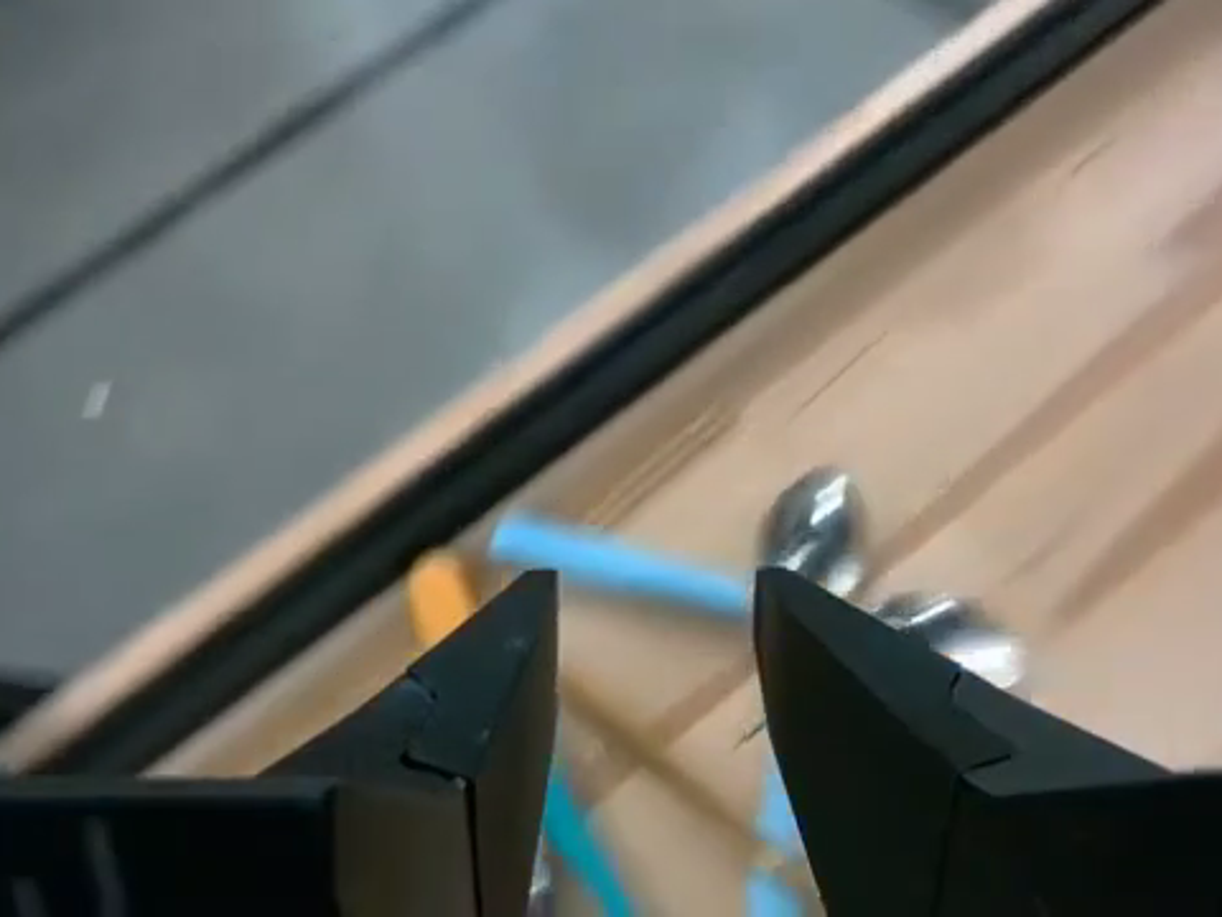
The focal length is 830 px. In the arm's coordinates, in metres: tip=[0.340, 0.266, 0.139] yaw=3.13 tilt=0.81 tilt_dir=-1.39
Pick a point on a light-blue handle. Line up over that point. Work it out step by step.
Light-blue handle: pixel (602, 564)
Spot straight below the gripper: (723, 740)
Offset right in the picture: about -0.033 m
Offset up in the picture: about 0.052 m
Picture right, in the arm's axes = (cos(yaw), sin(yaw)) = (cos(3.13), sin(3.13)) = (-1.000, 0.012)
Picture up, in the arm's axes = (-sin(yaw), cos(yaw)) = (-0.012, -1.000)
Move = offset right * picture right + offset up * picture up = -0.033 * (-1.000, 0.012) + 0.052 * (-0.012, -1.000) = (0.032, -0.052) m
Target = tip + move = (0.340, 0.266) + (0.032, -0.052) = (0.372, 0.214) m
Distance to move = sqrt(0.032^2 + (-0.052)^2) = 0.061 m
Already lined up (within 0.02 m)? 0.061 >= 0.02, so no
